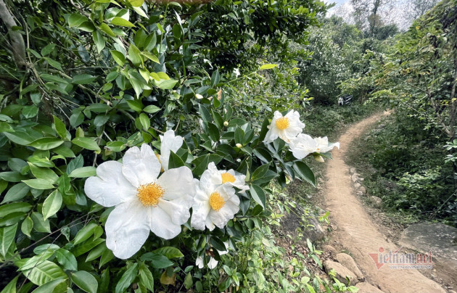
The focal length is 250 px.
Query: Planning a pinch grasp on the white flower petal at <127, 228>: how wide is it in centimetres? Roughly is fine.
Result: The true width of the white flower petal at <127, 228> is 4 centimetres.
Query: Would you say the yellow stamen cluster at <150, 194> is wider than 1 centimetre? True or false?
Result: True.
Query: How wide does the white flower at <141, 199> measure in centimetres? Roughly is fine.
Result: The real-world width of the white flower at <141, 199> is close to 9 centimetres.
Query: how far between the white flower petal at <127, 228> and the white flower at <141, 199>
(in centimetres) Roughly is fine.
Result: Between the white flower petal at <127, 228> and the white flower at <141, 199>, the distance is 3 centimetres.
